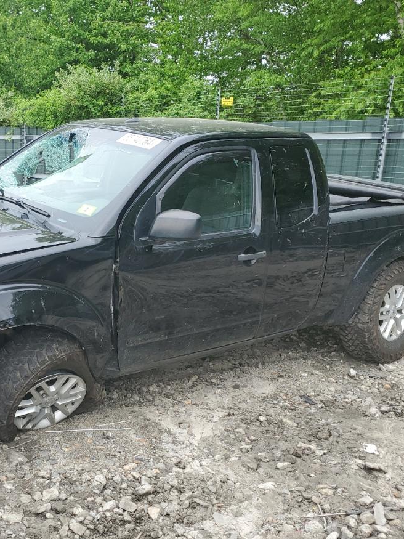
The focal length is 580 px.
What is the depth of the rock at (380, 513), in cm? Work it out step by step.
Edges: (376, 502), (381, 526)
Actual size ≈ 12.6 cm
Size in the image = √((381 − 376)² + (526 − 502)²) = 25 px
Depth = focal length × actual size ÷ size in the image = 580 × 12.6 ÷ 25 = 292.3 cm
